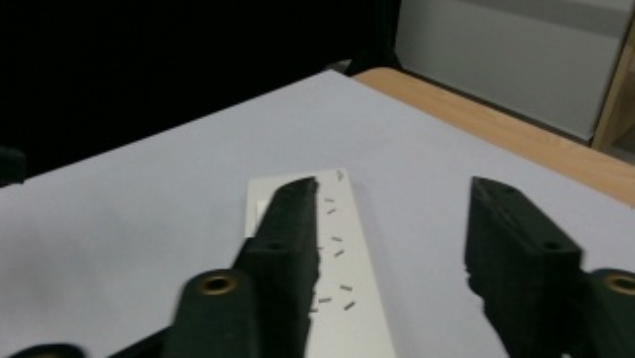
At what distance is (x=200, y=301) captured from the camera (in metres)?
0.066

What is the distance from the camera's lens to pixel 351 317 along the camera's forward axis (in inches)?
9.88

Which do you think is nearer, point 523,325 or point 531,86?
point 523,325

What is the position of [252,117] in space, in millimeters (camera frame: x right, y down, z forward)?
(-75, -72, 514)

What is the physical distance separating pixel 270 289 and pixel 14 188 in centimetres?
45.9

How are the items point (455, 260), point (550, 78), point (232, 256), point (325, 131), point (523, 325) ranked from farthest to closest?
point (550, 78), point (325, 131), point (232, 256), point (455, 260), point (523, 325)

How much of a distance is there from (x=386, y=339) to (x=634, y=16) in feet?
4.412

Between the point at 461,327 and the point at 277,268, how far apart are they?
0.230 m

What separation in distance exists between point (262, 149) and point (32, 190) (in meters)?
0.219

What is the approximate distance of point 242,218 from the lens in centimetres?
37.1

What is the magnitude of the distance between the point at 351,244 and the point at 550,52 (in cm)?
136.1

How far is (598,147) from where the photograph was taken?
53.66 inches

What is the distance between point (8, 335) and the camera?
29.9 cm

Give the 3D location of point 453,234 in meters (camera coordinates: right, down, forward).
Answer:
(0.108, 0.044, 0.331)

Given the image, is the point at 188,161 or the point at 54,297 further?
the point at 188,161

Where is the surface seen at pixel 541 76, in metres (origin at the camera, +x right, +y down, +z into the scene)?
(0.762, -0.351, 1.403)

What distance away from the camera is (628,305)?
0.057 m

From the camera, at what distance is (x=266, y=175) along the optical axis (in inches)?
16.49

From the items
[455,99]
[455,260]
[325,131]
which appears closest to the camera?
[455,260]

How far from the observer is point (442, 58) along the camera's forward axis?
167.4 centimetres

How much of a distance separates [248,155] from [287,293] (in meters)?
0.384

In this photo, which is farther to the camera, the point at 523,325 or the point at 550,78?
the point at 550,78

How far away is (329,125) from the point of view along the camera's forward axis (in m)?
0.485
